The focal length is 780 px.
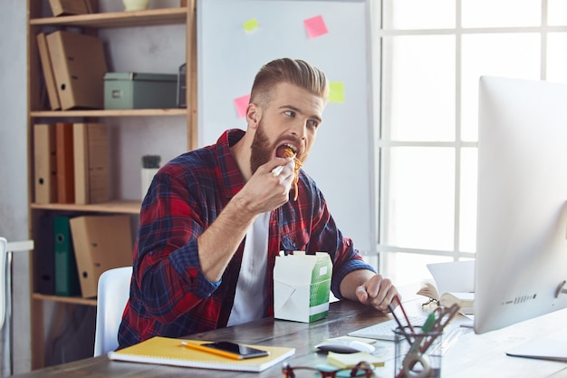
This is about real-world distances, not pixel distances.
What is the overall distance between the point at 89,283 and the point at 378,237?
134cm

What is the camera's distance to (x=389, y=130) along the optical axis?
331 cm

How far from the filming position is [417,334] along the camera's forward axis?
1.16 meters

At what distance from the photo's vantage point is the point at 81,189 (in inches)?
141

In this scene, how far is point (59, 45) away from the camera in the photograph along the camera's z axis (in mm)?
3574

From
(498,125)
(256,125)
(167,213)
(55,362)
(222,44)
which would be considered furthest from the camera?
(55,362)

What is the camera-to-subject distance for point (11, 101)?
12.5ft

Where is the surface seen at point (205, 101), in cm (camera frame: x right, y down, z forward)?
(-32, -36, 321)

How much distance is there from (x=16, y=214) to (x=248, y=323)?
2.38 meters

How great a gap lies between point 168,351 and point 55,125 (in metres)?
2.43

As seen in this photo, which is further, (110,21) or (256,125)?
(110,21)

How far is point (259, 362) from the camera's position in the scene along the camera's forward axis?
4.50 ft

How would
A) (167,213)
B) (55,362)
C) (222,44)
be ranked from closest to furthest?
(167,213), (222,44), (55,362)

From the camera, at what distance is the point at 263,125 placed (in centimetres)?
215

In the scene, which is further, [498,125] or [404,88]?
[404,88]

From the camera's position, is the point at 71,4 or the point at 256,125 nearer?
the point at 256,125

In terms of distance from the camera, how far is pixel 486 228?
1.28 metres

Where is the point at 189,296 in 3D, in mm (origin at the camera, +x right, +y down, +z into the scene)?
(-204, 235, 1703)

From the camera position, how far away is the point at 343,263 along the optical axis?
220 cm

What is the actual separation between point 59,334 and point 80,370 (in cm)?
265

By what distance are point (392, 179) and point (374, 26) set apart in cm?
64

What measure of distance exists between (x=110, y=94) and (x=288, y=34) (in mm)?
933

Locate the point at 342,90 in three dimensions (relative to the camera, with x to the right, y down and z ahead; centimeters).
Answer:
(23, -39, 308)
